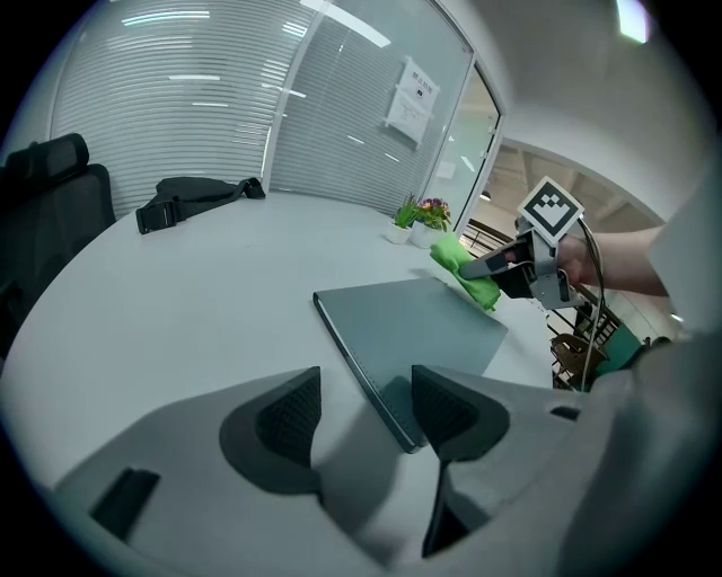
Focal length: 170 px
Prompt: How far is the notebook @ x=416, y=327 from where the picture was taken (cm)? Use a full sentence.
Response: The estimated depth of the notebook @ x=416, y=327 from the camera is 16.0 centimetres.

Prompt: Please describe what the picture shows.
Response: A gripper on the right holds a bright green cloth by a flat grey object on a white table, with a black strapped item and small potted plants further back and another gripper's jaws in the foreground.

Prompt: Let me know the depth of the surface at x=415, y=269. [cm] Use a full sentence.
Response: From where the picture was taken, the surface at x=415, y=269 is about 32.4 centimetres away.

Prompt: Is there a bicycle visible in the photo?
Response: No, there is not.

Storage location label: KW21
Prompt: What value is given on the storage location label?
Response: The storage location label gives the value KW21.

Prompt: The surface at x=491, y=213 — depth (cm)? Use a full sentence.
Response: The distance from the camera to the surface at x=491, y=213 comes out to 307.4 centimetres.

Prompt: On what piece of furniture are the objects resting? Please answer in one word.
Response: Table

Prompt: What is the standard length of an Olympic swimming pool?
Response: An Olympic swimming pool is 50 metres long.

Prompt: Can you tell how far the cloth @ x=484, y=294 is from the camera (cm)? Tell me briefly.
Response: The cloth @ x=484, y=294 sits 22.8 centimetres from the camera.

